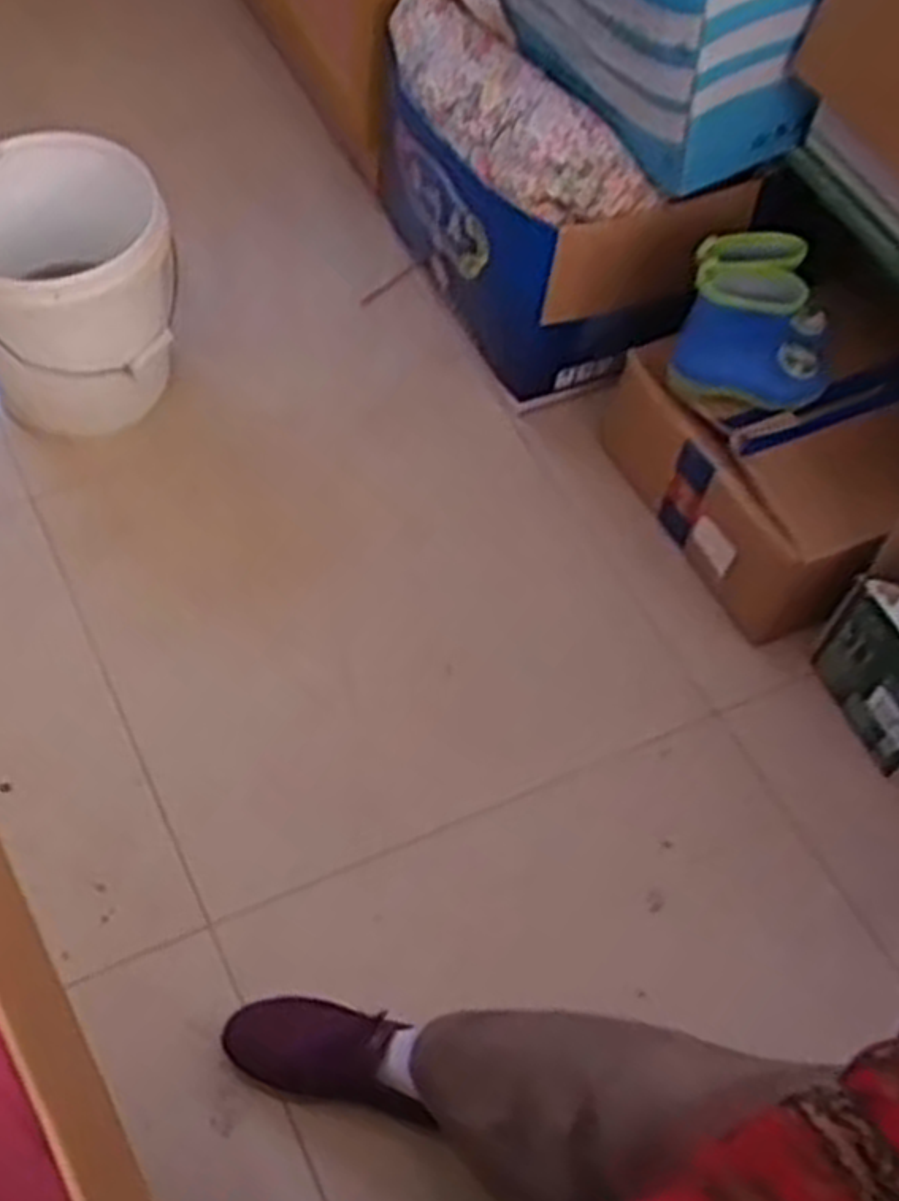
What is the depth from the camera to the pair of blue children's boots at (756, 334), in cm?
130.1
